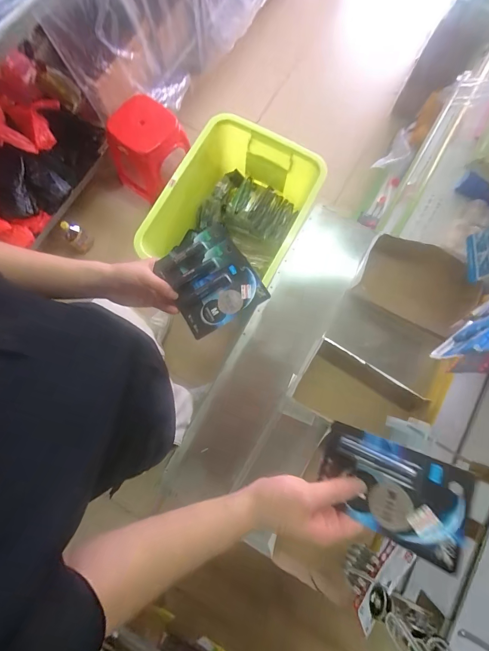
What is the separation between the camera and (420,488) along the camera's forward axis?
0.934 feet

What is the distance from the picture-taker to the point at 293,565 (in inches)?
23.93

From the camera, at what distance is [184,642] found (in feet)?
4.10

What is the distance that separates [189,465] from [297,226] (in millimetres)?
640

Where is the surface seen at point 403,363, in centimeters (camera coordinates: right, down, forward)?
(37.8, 9.1, 72.6)

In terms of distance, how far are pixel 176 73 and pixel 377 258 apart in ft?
4.60

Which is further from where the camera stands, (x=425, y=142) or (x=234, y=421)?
(x=425, y=142)

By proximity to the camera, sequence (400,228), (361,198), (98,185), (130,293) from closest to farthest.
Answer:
(130,293), (400,228), (98,185), (361,198)

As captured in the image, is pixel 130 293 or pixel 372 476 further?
pixel 130 293

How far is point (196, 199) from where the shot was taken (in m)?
1.04

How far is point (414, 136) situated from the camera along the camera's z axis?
1.46 metres

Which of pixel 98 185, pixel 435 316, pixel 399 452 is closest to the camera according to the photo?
pixel 399 452

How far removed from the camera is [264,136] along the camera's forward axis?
86.5 cm

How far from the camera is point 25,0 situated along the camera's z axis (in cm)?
90.1

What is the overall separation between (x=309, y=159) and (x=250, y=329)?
1.717 ft

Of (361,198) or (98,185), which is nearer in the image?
(98,185)

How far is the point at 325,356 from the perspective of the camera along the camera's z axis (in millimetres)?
737

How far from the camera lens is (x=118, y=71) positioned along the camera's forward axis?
3.979 ft

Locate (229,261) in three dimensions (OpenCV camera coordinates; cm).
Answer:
(-2.5, -10.3, 49.0)

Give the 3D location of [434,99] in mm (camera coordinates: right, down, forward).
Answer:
(873, -1043, 1404)

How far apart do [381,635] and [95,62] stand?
2.51 meters

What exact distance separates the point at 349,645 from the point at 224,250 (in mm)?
1710

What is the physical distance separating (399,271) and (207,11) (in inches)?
62.70
